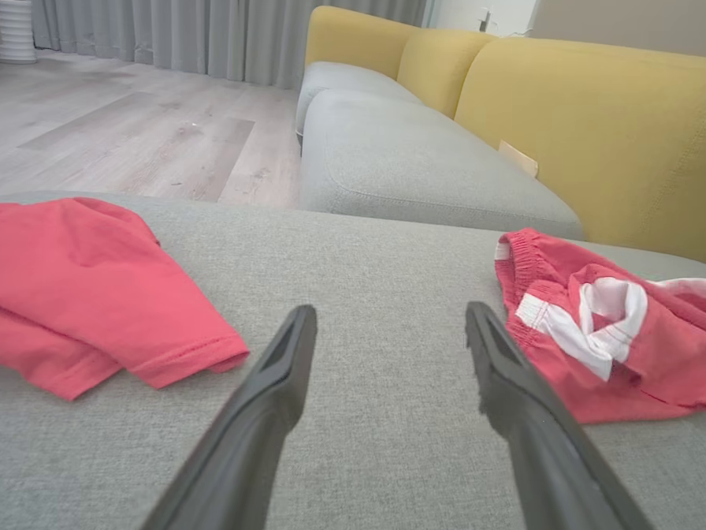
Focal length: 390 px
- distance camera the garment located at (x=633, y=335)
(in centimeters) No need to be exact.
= 22
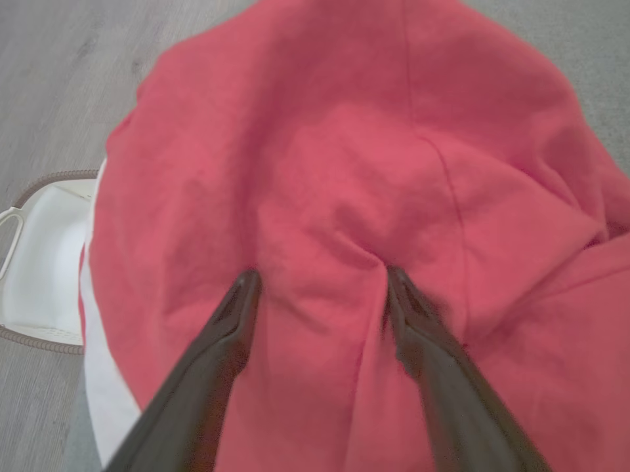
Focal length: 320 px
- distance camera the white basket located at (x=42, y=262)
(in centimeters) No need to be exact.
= 48
